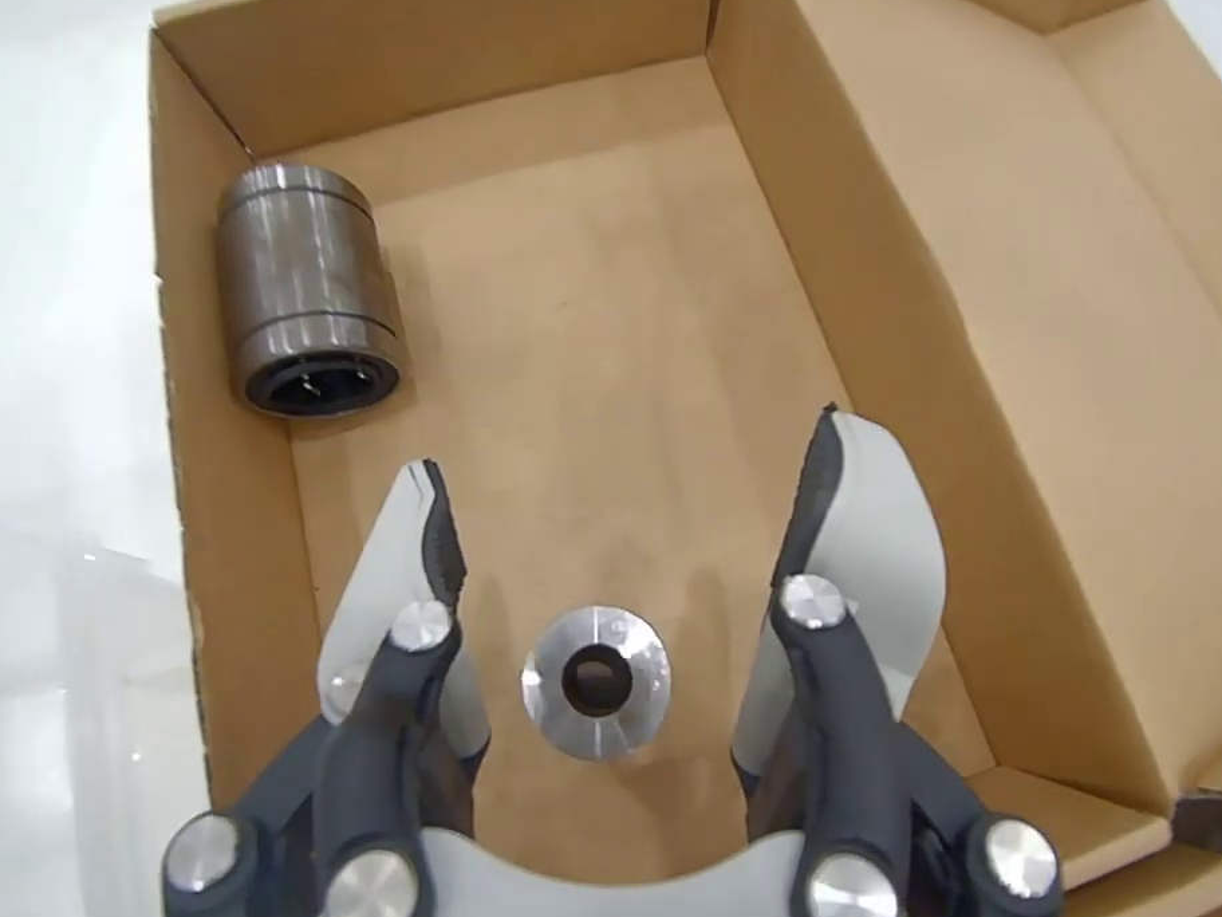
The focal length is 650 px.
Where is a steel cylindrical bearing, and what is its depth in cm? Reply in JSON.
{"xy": [308, 295], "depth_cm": 19.3}
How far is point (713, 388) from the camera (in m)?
0.239
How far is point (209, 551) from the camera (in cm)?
16.3
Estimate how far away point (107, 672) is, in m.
0.212
